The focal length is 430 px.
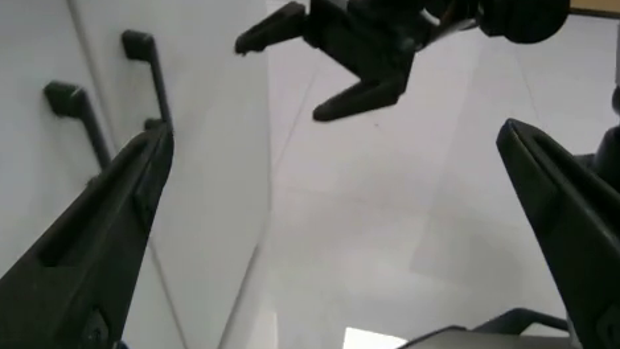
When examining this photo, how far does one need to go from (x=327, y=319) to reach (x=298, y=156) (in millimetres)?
444

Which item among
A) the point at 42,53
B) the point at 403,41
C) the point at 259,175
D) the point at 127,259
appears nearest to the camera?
the point at 127,259

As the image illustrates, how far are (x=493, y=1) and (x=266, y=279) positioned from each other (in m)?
0.697

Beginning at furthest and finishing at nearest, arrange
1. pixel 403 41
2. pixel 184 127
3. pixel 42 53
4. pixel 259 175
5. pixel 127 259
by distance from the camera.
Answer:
pixel 259 175 → pixel 184 127 → pixel 403 41 → pixel 42 53 → pixel 127 259

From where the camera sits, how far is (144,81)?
1.210 ft

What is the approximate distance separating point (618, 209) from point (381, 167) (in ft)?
3.408

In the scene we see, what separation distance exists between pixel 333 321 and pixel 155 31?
0.656 metres

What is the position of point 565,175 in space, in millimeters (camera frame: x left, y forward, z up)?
(-61, 104, 0)

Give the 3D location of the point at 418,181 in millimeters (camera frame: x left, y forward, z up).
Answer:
(-272, 1097, -19)

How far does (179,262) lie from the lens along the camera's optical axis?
0.512m

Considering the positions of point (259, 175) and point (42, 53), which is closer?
point (42, 53)

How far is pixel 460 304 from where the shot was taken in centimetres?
87.1

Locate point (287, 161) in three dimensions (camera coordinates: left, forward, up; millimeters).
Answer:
(61, 1133, 32)

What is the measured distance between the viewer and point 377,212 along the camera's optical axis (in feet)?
3.360

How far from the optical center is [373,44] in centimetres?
35.8

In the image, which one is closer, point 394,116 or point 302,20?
point 302,20

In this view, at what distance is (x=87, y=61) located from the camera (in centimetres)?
30.1

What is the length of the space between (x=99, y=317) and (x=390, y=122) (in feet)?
3.984

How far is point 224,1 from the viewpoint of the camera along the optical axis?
0.516m

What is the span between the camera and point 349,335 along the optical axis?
2.717 feet

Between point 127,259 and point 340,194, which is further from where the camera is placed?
point 340,194

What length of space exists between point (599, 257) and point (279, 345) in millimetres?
801

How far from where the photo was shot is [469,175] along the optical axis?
1.127 metres
